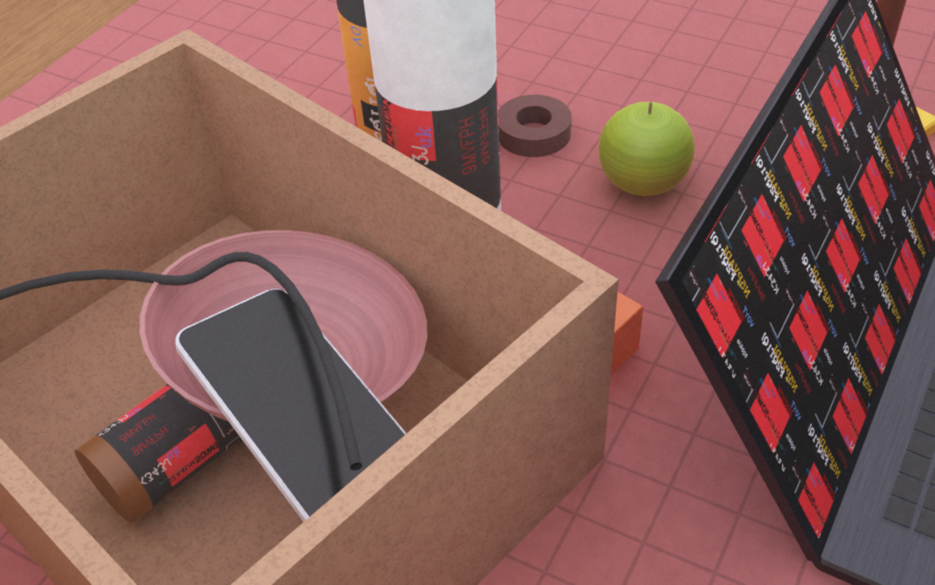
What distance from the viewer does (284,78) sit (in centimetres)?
102.3

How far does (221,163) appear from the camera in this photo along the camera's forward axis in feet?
2.743

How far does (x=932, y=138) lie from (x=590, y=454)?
47.0 cm

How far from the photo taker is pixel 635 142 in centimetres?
82.9

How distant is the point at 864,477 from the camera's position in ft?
2.177

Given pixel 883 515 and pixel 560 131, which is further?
pixel 560 131

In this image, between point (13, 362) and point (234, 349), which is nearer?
point (234, 349)

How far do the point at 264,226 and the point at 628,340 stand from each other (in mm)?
312

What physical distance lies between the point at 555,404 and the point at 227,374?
0.189 meters

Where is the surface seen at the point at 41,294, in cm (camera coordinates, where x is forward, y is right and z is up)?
(77.5, -31.6, -0.1)

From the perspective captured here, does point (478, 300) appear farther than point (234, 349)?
Yes

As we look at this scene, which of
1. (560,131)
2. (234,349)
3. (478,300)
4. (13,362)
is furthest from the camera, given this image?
(560,131)

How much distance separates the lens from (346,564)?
499mm

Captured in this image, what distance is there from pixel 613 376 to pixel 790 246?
0.171 meters

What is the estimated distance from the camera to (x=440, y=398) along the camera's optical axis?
0.735 metres

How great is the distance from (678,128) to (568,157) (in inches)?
4.59

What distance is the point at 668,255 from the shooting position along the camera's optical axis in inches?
32.58

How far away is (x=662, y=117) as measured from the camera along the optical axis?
83.6 centimetres

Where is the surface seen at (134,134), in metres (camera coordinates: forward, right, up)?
(0.768, -0.245, 0.116)

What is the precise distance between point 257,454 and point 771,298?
30.6 centimetres

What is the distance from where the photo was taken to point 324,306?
724mm

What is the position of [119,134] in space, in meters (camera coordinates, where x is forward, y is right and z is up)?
(0.759, -0.253, 0.114)

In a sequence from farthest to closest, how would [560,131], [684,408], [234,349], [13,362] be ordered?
1. [560,131]
2. [13,362]
3. [684,408]
4. [234,349]
